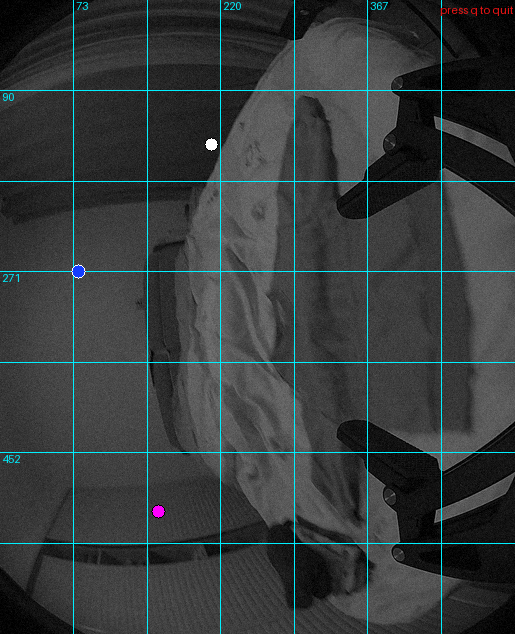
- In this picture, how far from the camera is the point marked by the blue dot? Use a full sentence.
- Relative to the camera, the point marked by the blue dot sits at a depth of 185 centimeters.
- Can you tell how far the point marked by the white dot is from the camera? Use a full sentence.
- Along the camera's viewing axis, the point marked by the white dot is 155 centimeters out.
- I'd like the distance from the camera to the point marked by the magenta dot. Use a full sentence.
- The distance from the camera to the point marked by the magenta dot is 147 centimeters.
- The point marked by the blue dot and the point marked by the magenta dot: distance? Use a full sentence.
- The direct distance between the point marked by the blue dot and the point marked by the magenta dot works out to 239 centimeters.
